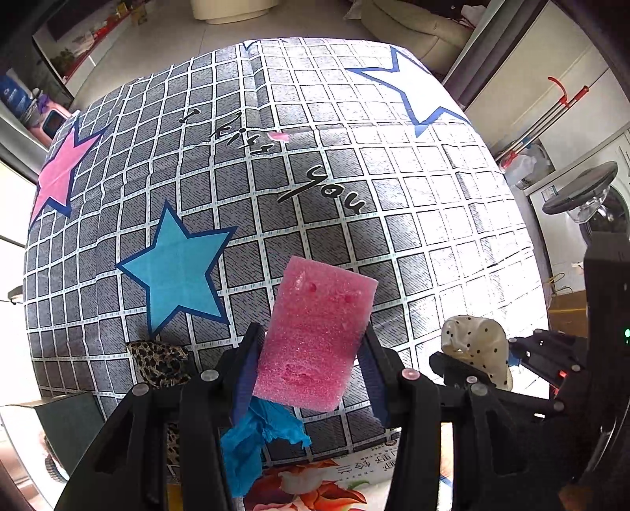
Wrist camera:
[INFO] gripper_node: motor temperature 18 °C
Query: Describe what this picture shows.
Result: A black two-fingered gripper is at a pink sponge-like block above a grey checked cover with star patterns, with several small cloths nearby.
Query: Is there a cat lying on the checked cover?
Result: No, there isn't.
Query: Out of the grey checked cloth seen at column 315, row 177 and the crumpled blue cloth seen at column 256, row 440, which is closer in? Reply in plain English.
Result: The nearer to the camera, of the grey checked cloth seen at column 315, row 177 and the crumpled blue cloth seen at column 256, row 440, is the crumpled blue cloth.
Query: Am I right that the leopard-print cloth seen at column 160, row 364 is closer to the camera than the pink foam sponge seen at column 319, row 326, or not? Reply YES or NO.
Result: NO
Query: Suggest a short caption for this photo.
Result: Robot gripper at work over a bed
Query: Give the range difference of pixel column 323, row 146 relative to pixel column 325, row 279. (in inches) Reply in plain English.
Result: Pixel column 323, row 146 is more remote from the camera than pixel column 325, row 279 by 5.1 inches.
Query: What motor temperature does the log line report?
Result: 18 °C
